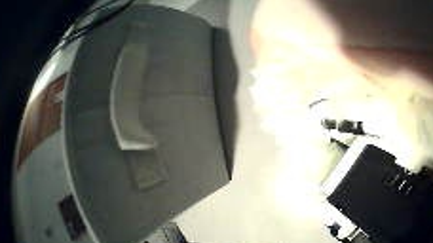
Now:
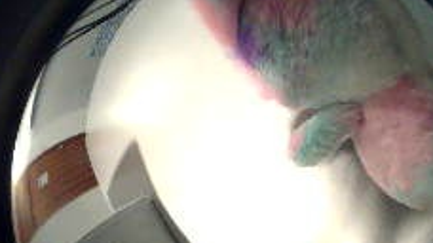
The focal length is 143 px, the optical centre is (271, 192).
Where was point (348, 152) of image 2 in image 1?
out of view
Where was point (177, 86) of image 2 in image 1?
out of view
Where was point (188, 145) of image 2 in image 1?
out of view
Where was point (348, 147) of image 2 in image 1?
out of view
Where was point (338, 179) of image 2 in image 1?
out of view
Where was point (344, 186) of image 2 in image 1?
out of view
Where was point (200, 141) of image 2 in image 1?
out of view
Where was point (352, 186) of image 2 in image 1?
out of view
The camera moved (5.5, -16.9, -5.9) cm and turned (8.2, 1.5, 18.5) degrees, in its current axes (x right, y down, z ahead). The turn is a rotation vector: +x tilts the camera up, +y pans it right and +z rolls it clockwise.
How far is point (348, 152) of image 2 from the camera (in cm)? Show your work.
Same point in image 1: out of view, so can't triangulate
Depth ≈ 9.5 cm
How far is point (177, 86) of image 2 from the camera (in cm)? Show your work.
Same point in image 1: out of view, so can't triangulate
Depth ≈ 10.6 cm
